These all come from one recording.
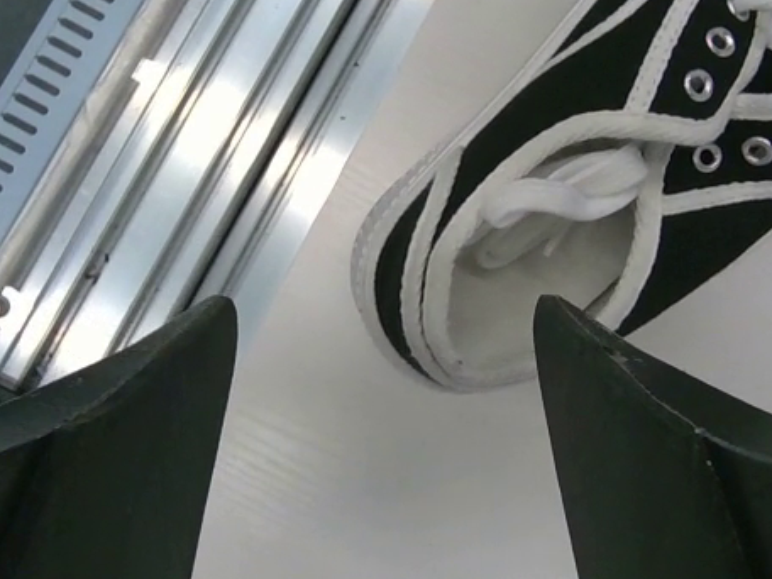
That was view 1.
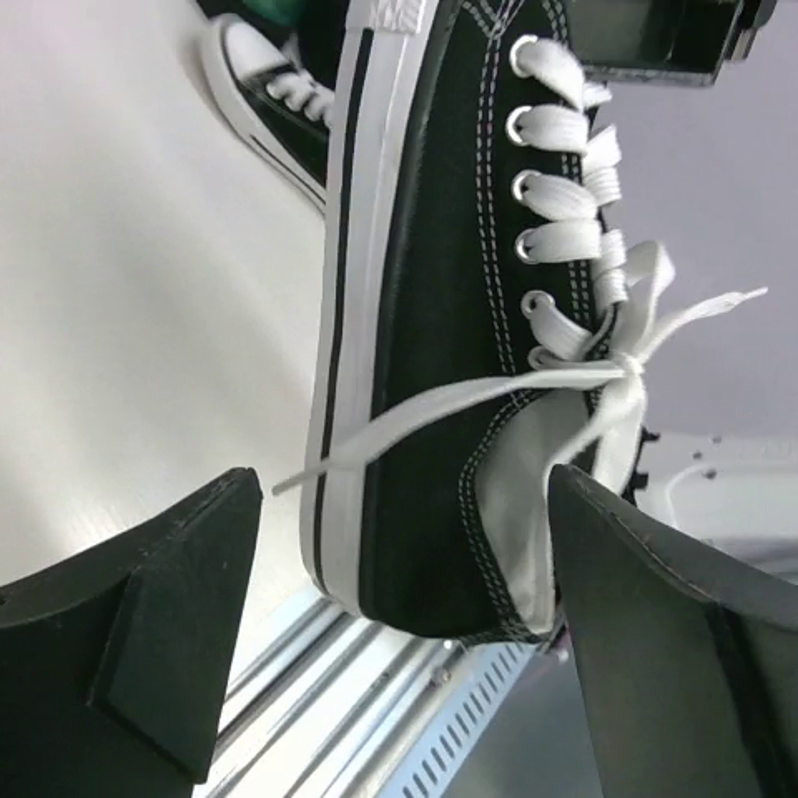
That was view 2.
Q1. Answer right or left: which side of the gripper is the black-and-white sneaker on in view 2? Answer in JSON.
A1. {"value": "left"}

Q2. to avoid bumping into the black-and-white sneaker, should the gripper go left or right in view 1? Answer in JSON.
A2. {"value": "left"}

